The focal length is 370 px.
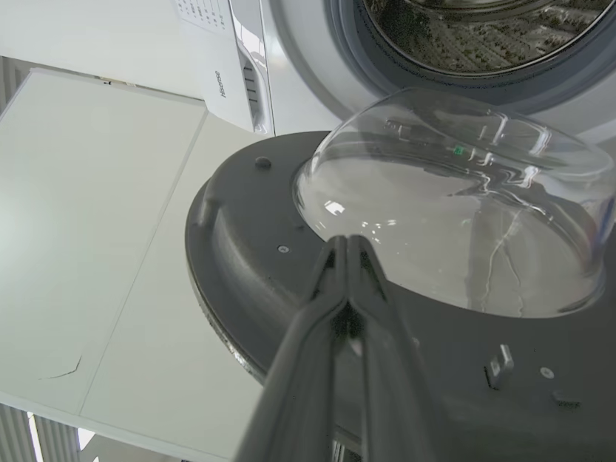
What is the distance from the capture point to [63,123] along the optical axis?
1470 millimetres

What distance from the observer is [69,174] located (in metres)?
1.381

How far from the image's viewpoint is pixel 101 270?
3.894 feet

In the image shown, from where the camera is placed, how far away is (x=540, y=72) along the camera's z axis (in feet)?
1.470

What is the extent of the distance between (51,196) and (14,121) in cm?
41.8

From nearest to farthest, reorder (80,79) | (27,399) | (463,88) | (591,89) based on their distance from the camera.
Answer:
(591,89)
(463,88)
(27,399)
(80,79)

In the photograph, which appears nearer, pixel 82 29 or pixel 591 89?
pixel 591 89

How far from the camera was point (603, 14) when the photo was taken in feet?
1.173

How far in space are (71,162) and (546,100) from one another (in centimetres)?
151.5

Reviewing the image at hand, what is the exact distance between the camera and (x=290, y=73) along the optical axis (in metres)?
0.514

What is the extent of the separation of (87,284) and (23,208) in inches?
15.01

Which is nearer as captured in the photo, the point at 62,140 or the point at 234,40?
the point at 234,40

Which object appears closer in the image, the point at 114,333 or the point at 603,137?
the point at 603,137

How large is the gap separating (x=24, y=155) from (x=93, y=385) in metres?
0.898

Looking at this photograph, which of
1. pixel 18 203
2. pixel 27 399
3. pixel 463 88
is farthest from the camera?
pixel 18 203

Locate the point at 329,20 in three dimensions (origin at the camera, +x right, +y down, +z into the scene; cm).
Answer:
(2.5, -25.6, 43.8)

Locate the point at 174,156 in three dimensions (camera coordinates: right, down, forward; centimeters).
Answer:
(-49.1, -27.6, 139.2)

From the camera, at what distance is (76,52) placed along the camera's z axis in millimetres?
1534

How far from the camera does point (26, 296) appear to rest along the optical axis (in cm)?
117.7

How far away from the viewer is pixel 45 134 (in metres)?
1.451

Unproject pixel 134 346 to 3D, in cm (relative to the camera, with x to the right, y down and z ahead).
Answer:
(-49.3, 32.8, 108.7)

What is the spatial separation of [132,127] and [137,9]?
0.415 meters

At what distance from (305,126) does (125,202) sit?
945mm
